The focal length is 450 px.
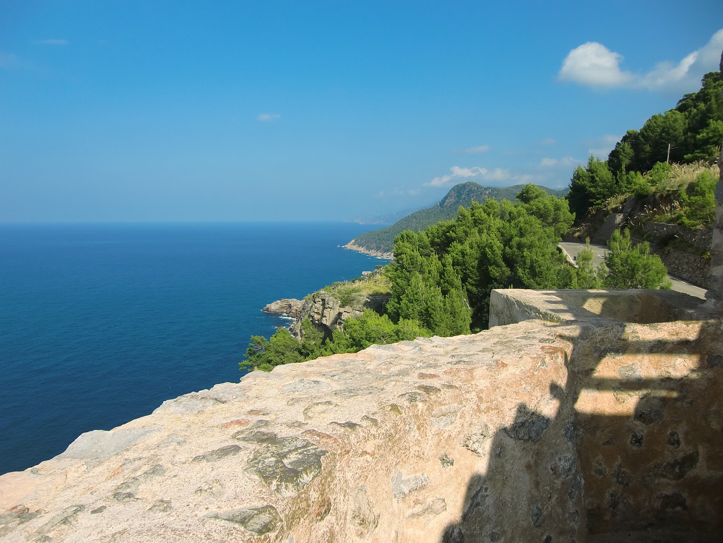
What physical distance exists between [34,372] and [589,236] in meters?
43.0

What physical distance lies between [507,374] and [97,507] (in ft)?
7.67

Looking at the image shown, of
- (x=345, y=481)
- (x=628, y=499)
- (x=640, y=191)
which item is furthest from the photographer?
(x=640, y=191)

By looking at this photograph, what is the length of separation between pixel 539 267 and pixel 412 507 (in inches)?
591

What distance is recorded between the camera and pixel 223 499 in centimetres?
177

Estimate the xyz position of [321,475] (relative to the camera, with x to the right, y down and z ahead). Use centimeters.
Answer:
(-18, 89, 196)

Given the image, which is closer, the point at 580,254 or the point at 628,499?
the point at 628,499

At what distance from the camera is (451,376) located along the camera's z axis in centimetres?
290

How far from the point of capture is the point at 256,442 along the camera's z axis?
2158 millimetres

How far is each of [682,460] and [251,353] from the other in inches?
1043

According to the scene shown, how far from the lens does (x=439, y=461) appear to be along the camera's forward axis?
2.56 m

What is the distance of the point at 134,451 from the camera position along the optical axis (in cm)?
210

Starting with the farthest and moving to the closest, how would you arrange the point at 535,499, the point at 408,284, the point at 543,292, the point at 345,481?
the point at 408,284
the point at 543,292
the point at 535,499
the point at 345,481

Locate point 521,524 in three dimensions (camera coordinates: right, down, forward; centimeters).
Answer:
(103, 162, 289)

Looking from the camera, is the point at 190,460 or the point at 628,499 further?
the point at 628,499

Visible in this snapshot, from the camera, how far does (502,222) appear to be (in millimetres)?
21875

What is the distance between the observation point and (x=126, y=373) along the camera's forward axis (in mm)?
35969

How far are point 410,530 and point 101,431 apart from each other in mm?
1726

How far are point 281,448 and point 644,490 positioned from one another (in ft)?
10.1

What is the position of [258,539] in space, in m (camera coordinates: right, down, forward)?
(-0.37, 0.96, 1.61)

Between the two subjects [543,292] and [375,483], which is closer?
[375,483]

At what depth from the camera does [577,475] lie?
129 inches

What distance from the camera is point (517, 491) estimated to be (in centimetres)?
289
